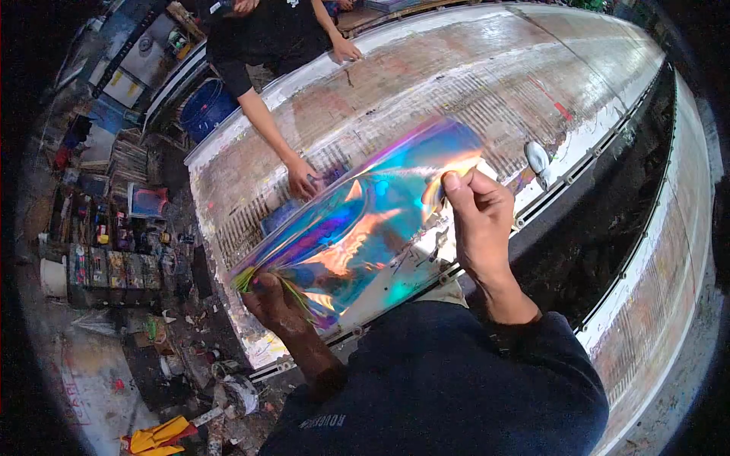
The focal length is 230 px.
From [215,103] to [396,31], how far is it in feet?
3.864

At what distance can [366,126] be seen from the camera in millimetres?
809

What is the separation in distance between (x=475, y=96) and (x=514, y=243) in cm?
93.6

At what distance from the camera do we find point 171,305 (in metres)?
1.580

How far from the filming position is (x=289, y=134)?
0.879 metres

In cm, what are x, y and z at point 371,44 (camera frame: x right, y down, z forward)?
(-0.7, -93.5, 87.0)

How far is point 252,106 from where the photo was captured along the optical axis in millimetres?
635

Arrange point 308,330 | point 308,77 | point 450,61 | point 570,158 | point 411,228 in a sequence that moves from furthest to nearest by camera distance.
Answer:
point 308,77, point 450,61, point 570,158, point 308,330, point 411,228

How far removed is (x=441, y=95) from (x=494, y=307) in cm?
82.3

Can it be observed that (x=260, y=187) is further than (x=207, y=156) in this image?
No

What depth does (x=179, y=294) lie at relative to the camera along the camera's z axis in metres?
1.632

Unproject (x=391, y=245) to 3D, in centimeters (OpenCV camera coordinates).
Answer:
(2.0, 1.2, 24.7)

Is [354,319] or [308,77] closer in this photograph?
[354,319]

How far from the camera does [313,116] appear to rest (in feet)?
2.825

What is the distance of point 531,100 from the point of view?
2.302 feet

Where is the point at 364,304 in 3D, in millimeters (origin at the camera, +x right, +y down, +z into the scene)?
(-28, 216, 705)

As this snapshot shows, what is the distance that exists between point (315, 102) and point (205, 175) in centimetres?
65.6

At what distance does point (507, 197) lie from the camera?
0.204 m

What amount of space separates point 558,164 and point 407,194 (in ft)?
2.637

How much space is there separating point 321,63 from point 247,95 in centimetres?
50.4

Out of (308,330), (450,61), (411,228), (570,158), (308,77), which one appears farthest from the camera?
(308,77)

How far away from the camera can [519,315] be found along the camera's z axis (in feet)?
0.880
